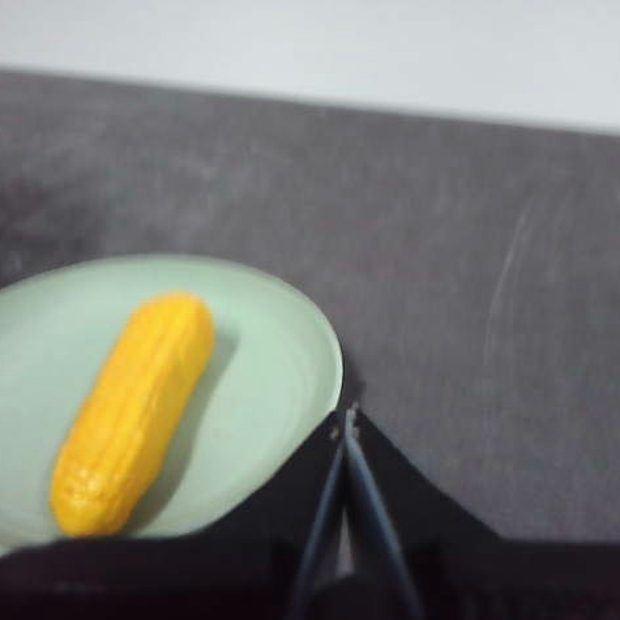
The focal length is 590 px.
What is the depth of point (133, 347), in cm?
26.5
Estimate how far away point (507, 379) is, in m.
0.322
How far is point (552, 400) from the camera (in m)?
0.310
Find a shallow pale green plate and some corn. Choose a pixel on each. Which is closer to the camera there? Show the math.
Shallow pale green plate: pixel (9, 368), depth ≈ 29.9 cm
Corn: pixel (110, 460), depth ≈ 21.8 cm
Compare the depths: 21.8 < 29.9
Answer: corn
